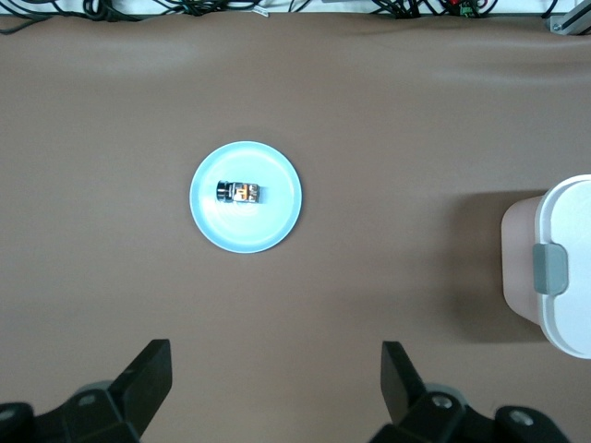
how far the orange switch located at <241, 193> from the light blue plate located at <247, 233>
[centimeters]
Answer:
7 centimetres.
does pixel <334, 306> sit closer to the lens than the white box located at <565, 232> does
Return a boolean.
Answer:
False
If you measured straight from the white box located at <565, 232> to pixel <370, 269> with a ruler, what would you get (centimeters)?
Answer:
28 centimetres.
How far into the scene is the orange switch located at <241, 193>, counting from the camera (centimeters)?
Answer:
57 centimetres.
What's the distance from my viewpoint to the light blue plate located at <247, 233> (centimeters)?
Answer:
61 centimetres.
